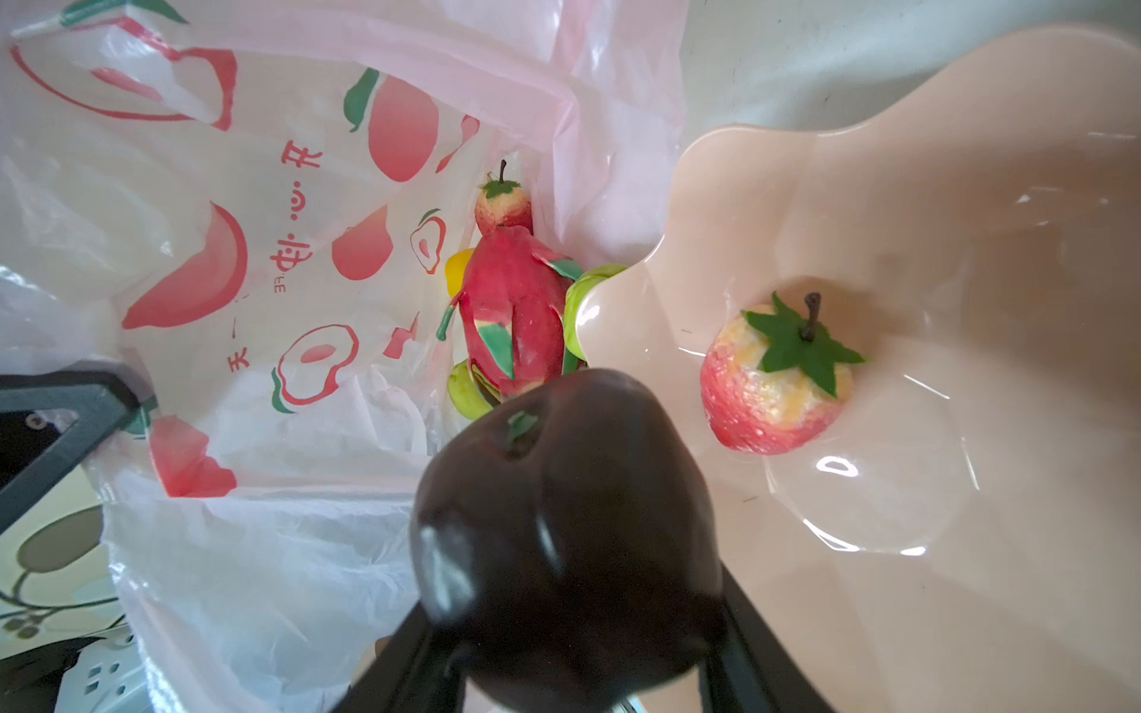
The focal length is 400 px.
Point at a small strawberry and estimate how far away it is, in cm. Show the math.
Location: (505, 201)
Opposite edges: (477, 198), (529, 196)
Span in the image = √((529 - 477)² + (198 - 196)²) = 52 px
Actual span ≈ 4.8 cm
Distance = focal length × actual span / span in the image = 400 × 4.8 / 52 = 36.9 cm
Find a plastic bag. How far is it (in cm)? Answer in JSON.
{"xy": [211, 229], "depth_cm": 19.7}
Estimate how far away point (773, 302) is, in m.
0.173
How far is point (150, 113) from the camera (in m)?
0.164
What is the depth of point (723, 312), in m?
0.211
